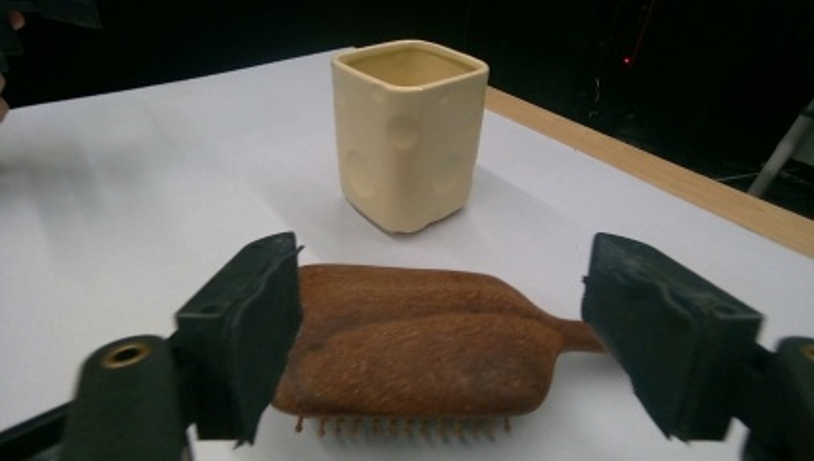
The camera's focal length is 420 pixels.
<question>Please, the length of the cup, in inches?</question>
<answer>5.3 inches.</answer>
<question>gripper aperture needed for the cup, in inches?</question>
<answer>3.8 inches.</answer>
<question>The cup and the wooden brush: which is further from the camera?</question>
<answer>The cup.</answer>
